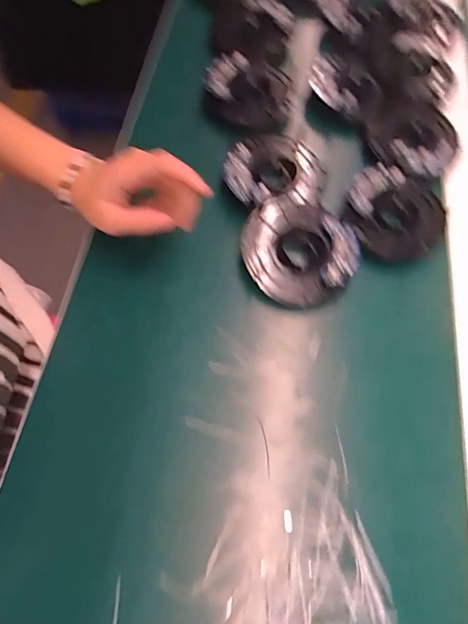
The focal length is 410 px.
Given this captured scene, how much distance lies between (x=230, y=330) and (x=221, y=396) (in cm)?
5.7

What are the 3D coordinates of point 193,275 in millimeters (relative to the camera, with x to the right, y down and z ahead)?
(-37, -34, 371)

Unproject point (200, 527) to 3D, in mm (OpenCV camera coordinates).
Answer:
(-24, 153, 294)

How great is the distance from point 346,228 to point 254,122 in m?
0.162

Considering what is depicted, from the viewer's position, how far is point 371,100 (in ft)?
1.395

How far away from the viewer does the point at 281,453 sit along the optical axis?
31.4 centimetres

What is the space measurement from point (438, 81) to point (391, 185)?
0.636 feet

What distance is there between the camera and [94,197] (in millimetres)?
324

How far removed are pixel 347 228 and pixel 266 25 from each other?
30.3 cm

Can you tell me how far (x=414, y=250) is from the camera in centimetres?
38.7

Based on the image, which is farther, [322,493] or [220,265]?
[220,265]

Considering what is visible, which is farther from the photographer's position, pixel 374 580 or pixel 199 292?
pixel 199 292

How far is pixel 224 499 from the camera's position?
0.299m

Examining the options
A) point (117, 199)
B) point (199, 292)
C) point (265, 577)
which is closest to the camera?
point (265, 577)

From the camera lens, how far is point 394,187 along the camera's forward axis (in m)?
0.393

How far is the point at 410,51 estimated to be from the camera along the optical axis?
0.474 m

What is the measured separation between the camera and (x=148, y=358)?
0.337m

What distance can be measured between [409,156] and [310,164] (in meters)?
0.101

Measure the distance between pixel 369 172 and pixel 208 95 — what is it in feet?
0.644

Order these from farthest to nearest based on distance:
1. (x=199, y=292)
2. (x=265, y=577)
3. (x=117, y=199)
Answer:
(x=199, y=292) → (x=117, y=199) → (x=265, y=577)

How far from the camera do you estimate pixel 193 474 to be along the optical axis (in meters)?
0.308

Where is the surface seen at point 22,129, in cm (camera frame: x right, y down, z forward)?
(-18.2, -15.7, 34.8)

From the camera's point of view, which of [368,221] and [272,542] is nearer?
[272,542]
